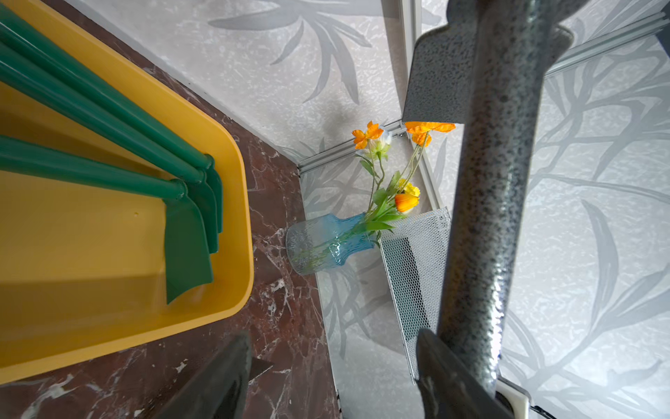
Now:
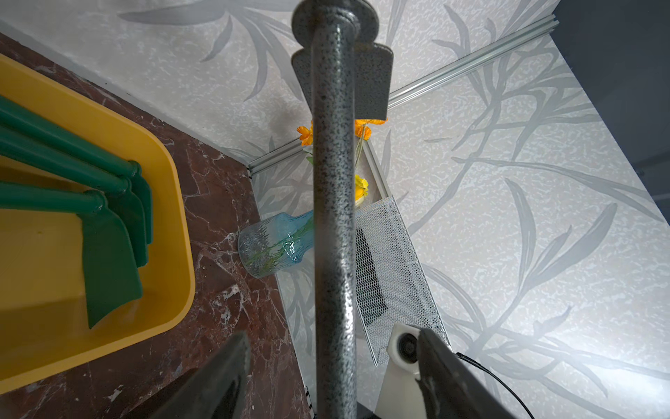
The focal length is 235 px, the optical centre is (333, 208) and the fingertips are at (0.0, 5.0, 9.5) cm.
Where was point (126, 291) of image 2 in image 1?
[199, 274]
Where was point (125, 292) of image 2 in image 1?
[198, 276]
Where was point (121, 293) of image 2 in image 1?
[195, 276]
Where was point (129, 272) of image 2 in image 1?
[202, 257]
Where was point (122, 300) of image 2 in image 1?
[195, 282]
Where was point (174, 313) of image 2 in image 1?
[236, 301]
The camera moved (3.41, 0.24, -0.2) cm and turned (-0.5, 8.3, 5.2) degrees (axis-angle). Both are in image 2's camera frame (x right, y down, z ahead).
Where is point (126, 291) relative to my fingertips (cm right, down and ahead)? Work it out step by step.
Same point in image 1: (199, 274)
Lens distortion: small
With the camera's turn undone = (199, 274) rotated by (0.5, -8.3, -5.2) degrees = (157, 293)
Shift in x = 157 - 126 = 31 px
Pixels from centre = 157 - 333 = -176 px
Depth = (focal length * move right - pixels from centre * move ahead) / shift = (235 * 3.41 - (-176) * (-0.2)) / 31 = (801.35 - 35.2) / 31 = 766.15 / 31 = 24.7 cm
Right of the camera ≈ -21.8 cm
Down from the camera ≈ 8.2 cm
Offset = (right, down, depth) - fingertips = (-21.8, 8.2, 24.7) - (0.0, 5.0, 9.5) = (-21.8, 3.2, 15.2) cm
Between the fingers? no
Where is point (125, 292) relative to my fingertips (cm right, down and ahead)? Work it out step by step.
Same point in image 1: (198, 276)
Lens distortion: small
With the camera's turn undone = (198, 276) rotated by (0.5, -8.3, -5.2) degrees = (156, 295)
Shift in x = 156 - 125 = 31 px
Pixels from centre = 156 - 333 = -177 px
Depth = (focal length * move right - pixels from centre * move ahead) / shift = (235 * 3.41 - (-177) * (-0.2)) / 31 = (801.35 - 35.4) / 31 = 765.95 / 31 = 24.7 cm
Right of the camera ≈ -21.9 cm
Down from the camera ≈ 8.3 cm
Offset = (right, down, depth) - fingertips = (-21.9, 8.3, 24.7) - (0.0, 5.0, 9.5) = (-21.9, 3.3, 15.2) cm
Between the fingers? no
